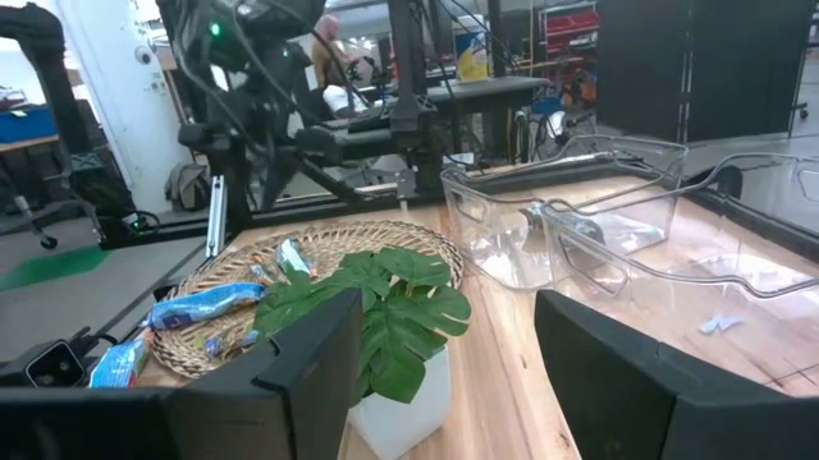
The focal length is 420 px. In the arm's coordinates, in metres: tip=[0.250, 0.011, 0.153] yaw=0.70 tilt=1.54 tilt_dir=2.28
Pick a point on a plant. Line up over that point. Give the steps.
Plant: at (416, 308)
Where the gripper would land: below the image
Error right in the image ≈ -0.015 m
Error up in the image ≈ 0.106 m
Image right, in the arm's axes = (cos(yaw), sin(yaw)) = (cos(0.70), sin(0.70)) = (0.765, 0.644)
Image up, in the arm's axes = (-sin(yaw), cos(yaw)) = (-0.644, 0.765)
Move = error right · image right + error up · image up = -0.015 · (0.765, 0.644) + 0.106 · (-0.644, 0.765) = (-0.080, 0.071) m
Target = tip + move = (0.250, 0.011) + (-0.080, 0.071) = (0.170, 0.082) m
Distance to move = √((-0.080)² + 0.071²) = 0.107 m
Lined up already (within 0.02 m)? 0.107 ≥ 0.02, so no
